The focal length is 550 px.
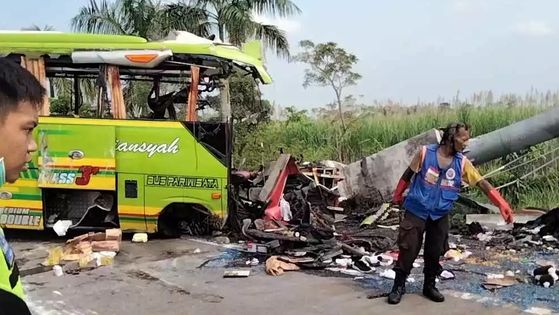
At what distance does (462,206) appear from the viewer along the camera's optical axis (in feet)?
33.5

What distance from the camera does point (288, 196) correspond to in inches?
386

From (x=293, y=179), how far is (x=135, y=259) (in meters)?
3.94

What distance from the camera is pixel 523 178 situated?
11730 mm

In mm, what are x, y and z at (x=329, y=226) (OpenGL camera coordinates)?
(834, -1160, -9192)

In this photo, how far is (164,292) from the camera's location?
5.89 meters

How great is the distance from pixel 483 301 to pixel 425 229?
0.91 metres

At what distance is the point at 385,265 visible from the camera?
7.00m

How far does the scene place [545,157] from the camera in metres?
11.9

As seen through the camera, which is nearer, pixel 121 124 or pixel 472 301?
pixel 472 301

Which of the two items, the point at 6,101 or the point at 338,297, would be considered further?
the point at 338,297

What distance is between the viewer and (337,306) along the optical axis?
539cm

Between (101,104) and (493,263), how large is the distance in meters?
5.86

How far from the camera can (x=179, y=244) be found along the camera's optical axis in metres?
8.15

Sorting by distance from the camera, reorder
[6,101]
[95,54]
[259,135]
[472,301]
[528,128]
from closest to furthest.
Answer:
[6,101]
[472,301]
[95,54]
[528,128]
[259,135]

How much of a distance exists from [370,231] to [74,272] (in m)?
4.56

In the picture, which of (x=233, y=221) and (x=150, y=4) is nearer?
(x=233, y=221)

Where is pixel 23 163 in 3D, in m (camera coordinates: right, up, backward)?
(-0.74, -0.02, -1.59)

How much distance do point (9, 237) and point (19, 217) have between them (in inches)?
33.0

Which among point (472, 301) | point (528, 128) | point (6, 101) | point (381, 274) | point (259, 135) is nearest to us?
point (6, 101)

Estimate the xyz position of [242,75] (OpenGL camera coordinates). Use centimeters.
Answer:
(-64, 140, -939)

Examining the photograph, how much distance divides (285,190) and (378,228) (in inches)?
74.5

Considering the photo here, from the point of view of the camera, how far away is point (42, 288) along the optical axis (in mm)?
6004
